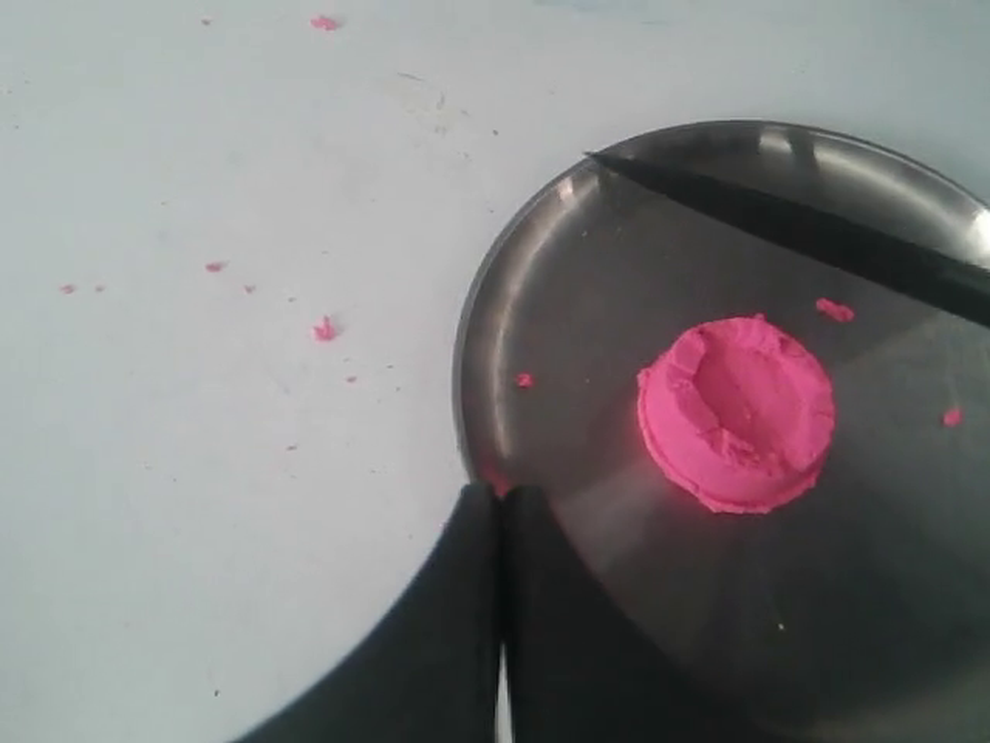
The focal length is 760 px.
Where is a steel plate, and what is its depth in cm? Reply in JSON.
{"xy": [832, 612], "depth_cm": 27.1}
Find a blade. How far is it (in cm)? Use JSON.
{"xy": [925, 274], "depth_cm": 33.9}
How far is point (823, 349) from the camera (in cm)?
32.2
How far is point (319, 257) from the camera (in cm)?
34.7
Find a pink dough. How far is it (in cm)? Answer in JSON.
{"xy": [737, 409], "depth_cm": 27.7}
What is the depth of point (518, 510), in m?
0.105
